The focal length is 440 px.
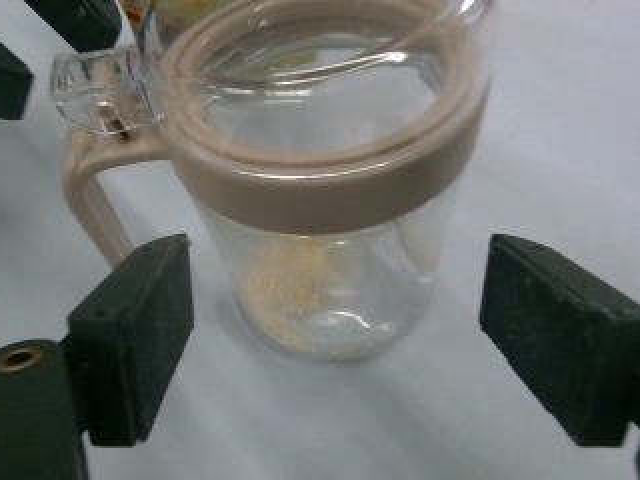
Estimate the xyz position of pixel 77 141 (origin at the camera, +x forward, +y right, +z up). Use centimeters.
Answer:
(10.3, -5.9, 2.4)

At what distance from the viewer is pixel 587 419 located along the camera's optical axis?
73 millimetres

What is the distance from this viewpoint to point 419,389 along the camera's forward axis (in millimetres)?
150

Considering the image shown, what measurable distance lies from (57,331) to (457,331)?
0.523 ft

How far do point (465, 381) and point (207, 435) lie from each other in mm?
90

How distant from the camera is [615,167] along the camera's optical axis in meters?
0.199

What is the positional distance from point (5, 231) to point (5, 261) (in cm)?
2.0

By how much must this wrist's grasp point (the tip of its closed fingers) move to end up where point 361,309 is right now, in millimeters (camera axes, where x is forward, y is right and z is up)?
(55, 11, -20)

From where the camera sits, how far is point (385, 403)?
0.488 ft

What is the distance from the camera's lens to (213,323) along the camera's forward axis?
17.1cm

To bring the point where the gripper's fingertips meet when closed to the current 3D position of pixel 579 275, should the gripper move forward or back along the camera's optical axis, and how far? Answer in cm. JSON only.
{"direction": "back", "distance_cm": 3.1}

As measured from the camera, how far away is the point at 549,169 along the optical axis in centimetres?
20.2

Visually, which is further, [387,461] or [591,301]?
[387,461]

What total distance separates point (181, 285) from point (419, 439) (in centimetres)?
9.8

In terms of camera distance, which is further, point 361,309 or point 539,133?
point 539,133

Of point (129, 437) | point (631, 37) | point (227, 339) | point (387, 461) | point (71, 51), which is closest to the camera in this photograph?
point (129, 437)

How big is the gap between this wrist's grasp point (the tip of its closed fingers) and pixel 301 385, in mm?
63

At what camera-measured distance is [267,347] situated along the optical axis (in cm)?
16.4

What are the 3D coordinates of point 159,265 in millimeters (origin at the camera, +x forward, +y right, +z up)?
(79, -30, -5)

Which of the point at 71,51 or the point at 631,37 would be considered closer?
the point at 631,37

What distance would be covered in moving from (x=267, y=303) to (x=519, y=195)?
0.120 m

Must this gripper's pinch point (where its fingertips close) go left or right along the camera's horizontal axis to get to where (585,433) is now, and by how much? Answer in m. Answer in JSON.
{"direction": "right", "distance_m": 0.039}

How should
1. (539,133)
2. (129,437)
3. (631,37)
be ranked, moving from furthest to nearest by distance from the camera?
1. (631,37)
2. (539,133)
3. (129,437)

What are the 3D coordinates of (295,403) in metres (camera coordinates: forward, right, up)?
(0.151, -0.009, -0.057)

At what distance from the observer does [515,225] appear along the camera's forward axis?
186 millimetres

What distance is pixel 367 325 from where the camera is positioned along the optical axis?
0.539 feet

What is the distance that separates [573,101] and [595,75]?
0.027 meters
